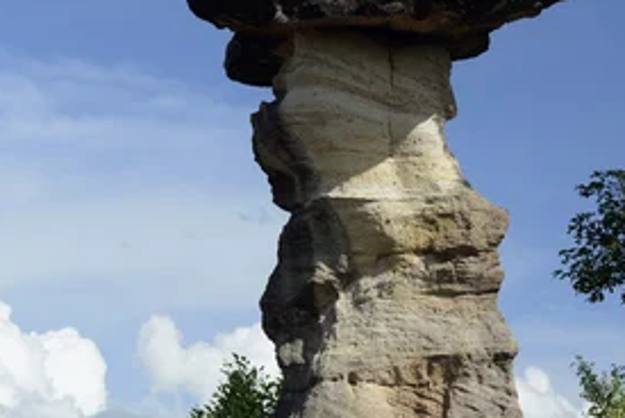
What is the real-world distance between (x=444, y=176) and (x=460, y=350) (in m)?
2.54

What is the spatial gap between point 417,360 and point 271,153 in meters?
3.61

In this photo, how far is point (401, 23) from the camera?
22.2m

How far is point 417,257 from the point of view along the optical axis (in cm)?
2188

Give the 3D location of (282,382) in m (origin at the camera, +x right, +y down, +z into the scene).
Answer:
(-0.41, 2.41, 22.19)

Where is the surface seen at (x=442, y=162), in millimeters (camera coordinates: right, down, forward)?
(1807, -650, 22362)

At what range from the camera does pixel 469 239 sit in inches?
859

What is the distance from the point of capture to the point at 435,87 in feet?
74.7

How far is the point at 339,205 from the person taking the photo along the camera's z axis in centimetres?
2180

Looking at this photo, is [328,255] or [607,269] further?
[607,269]

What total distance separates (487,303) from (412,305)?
1.08m

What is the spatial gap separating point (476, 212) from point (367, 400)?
3.02 m

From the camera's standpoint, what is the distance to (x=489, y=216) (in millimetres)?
22012

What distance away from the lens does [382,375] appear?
21271 millimetres

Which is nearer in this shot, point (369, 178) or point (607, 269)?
point (369, 178)

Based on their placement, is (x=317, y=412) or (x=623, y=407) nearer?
(x=317, y=412)

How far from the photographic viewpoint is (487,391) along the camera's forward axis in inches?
836

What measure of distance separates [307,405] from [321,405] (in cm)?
22

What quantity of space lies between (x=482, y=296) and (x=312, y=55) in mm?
4065

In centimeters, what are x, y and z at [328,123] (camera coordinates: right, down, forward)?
(22, -117, 2200)

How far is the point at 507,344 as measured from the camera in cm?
2157
